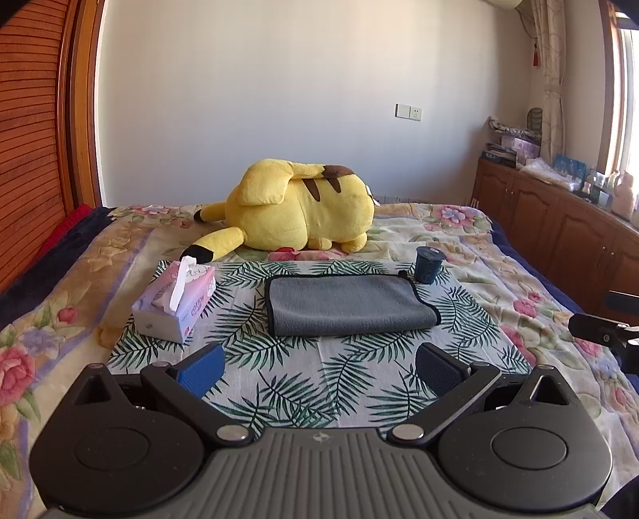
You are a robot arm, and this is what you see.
| the dark blue cup at 428,264 or the palm-leaf cloth at 320,371 in front | The palm-leaf cloth |
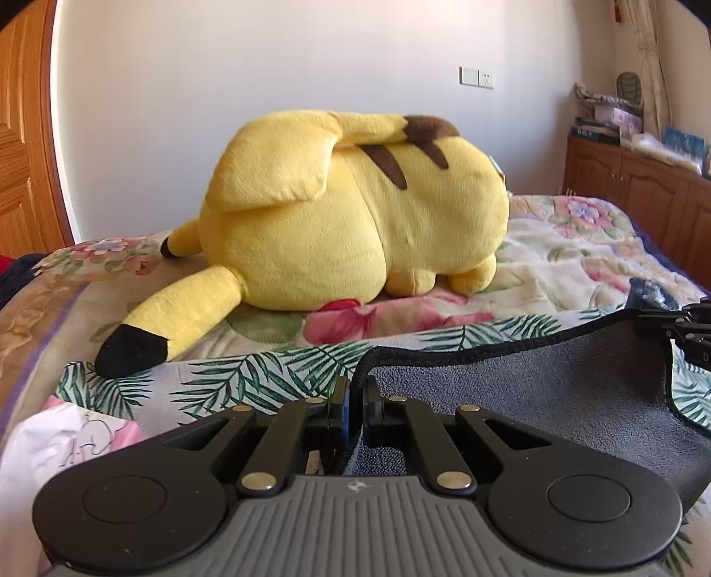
| the big yellow plush toy at 356,221 or the dark grey towel at 533,399 in front | The dark grey towel |
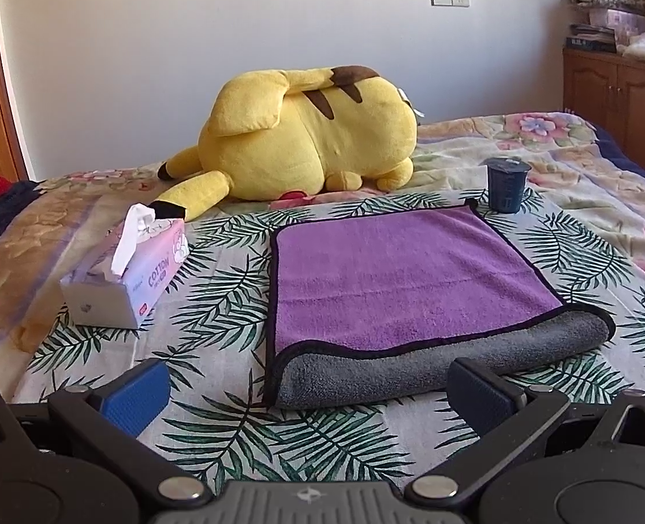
| the tissue box at 127,275 or point 471,69 in front | The tissue box at 127,275 |
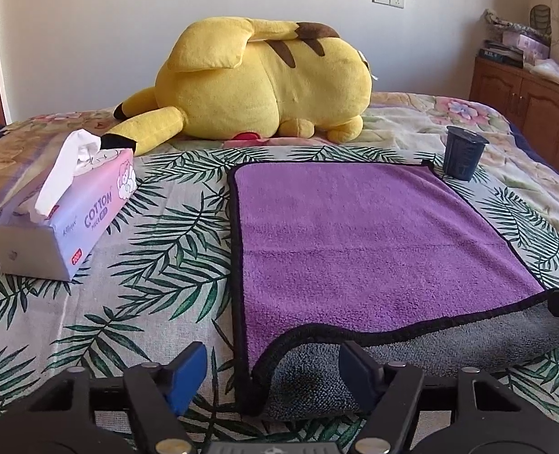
| the purple towel at 359,238 or point 300,270 in front | Point 300,270 |
